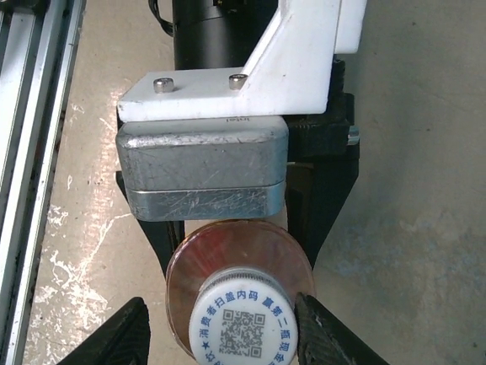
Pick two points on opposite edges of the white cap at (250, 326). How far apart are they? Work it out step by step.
True size ≈ 3.0 cm
Opposite edges: (189, 342), (294, 315)
Size in pixels = sqrt((294 - 189)^2 + (342 - 315)^2) = 108 px
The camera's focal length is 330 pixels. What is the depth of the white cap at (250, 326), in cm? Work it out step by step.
Depth = focal length * true size / size in pixels = 330 * 3.0 / 108 = 9.2 cm
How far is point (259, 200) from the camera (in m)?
0.085
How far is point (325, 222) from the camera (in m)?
0.150
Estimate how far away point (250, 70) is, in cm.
8.7
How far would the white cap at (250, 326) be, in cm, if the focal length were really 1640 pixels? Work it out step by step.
Depth = focal length * true size / size in pixels = 1640 * 3.0 / 108 = 45.6 cm
